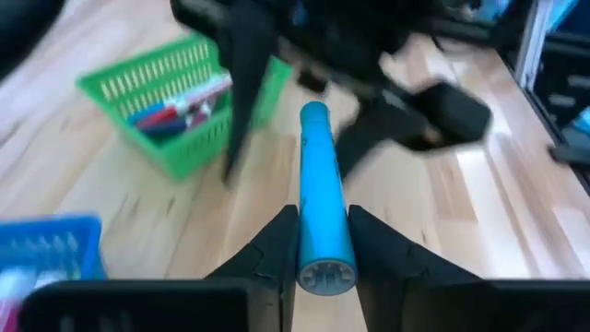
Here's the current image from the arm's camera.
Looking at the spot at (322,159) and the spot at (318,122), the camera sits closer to the spot at (322,159).
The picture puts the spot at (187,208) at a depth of 24.3 cm.
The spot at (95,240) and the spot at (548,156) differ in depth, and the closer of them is the spot at (95,240).
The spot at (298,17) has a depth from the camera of 15.0 cm.
